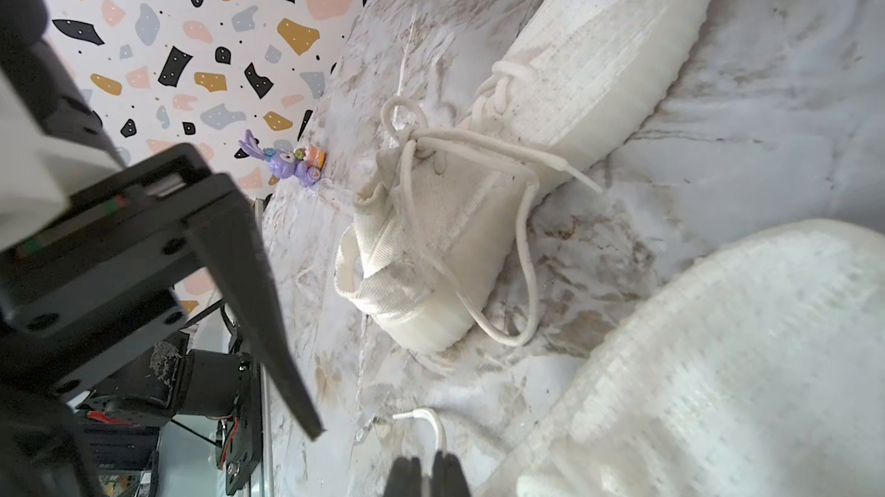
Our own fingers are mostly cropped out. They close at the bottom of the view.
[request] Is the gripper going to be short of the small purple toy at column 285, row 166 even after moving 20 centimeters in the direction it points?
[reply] Yes
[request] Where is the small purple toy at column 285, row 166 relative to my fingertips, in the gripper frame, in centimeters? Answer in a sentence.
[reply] Shift 16.3 centimeters to the left, 7.2 centimeters down and 40.5 centimeters forward.
